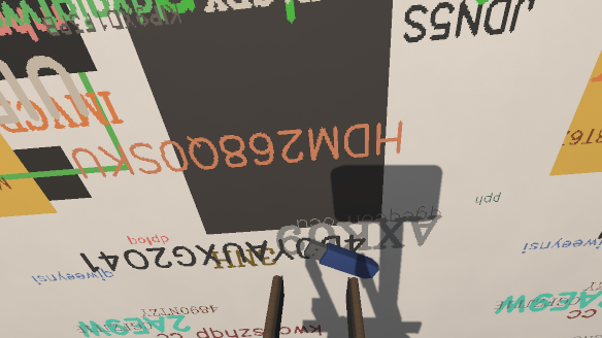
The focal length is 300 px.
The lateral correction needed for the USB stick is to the right.
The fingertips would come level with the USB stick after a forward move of 4.7 centimetres.
